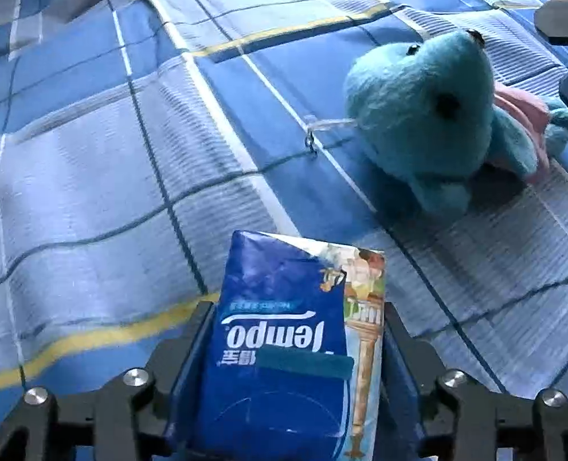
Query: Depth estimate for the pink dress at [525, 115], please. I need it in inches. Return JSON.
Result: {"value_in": 5.5}
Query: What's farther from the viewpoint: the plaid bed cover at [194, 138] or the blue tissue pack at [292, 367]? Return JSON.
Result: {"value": "plaid bed cover"}
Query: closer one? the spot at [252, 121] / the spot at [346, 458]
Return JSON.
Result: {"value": "spot at [346, 458]"}
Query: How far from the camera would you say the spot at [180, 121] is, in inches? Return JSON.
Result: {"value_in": 6.9}
